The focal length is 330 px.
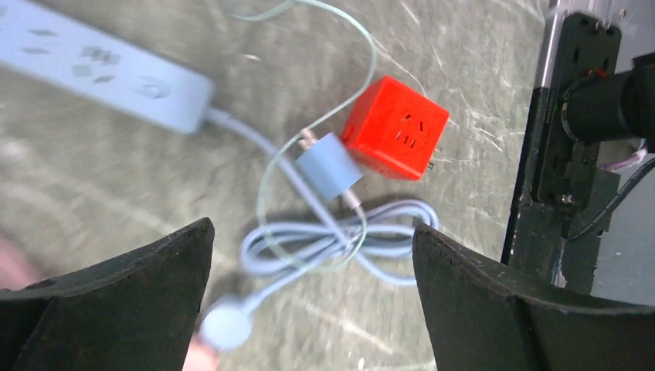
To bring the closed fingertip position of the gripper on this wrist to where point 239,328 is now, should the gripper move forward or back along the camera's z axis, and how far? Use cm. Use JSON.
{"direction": "forward", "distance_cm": 9.9}

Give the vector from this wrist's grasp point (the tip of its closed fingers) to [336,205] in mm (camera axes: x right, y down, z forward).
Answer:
(15, -2, 148)

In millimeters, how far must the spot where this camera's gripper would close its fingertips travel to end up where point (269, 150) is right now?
128

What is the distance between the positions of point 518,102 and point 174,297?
1.172 feet

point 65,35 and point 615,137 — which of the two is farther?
point 615,137

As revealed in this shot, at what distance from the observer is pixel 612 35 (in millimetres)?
347

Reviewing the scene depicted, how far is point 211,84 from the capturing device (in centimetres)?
24.2

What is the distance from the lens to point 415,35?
0.306 meters

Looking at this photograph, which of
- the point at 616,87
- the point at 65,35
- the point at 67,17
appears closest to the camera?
the point at 65,35

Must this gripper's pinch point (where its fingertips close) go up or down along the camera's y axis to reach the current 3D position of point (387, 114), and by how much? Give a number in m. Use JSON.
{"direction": "up", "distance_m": 0.070}

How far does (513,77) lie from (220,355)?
0.381 m

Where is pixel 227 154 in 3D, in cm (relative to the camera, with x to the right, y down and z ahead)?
(-8.1, -2.7, 27.3)

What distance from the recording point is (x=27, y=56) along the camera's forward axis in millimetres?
213

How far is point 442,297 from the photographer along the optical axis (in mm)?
108

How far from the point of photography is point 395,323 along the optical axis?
32.0cm

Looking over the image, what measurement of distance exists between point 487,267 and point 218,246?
0.750 feet

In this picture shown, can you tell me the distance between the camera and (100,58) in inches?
8.75

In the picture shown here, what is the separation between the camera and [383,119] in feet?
0.788

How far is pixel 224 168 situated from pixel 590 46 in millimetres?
386

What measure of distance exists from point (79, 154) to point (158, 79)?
86mm

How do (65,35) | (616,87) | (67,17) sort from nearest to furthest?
(65,35) < (67,17) < (616,87)

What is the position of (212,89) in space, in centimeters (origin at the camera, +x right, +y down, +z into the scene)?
(-8.4, -7.2, 24.3)

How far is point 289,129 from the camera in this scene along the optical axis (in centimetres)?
28.4

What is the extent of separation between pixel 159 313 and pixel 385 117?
190 millimetres

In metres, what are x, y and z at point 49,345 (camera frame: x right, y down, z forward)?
(-0.052, 0.030, 0.062)

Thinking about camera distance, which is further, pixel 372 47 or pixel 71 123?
pixel 372 47
